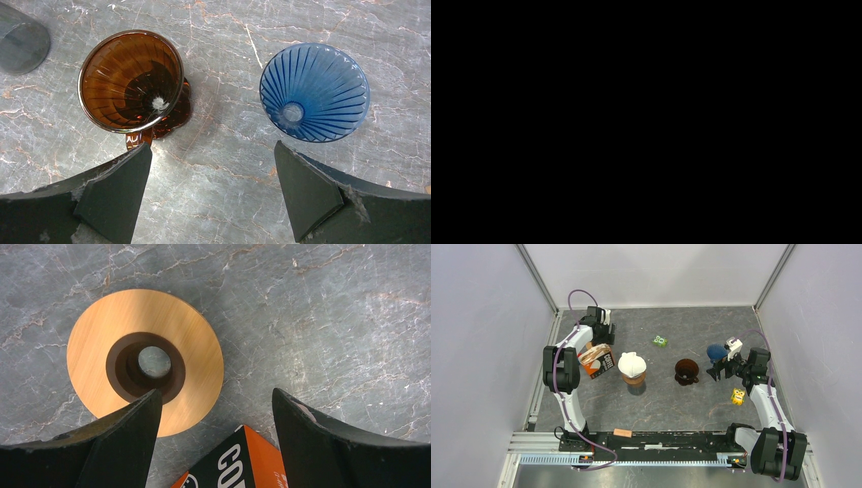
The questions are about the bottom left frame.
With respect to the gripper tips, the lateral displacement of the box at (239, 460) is 0.017 m to the right.
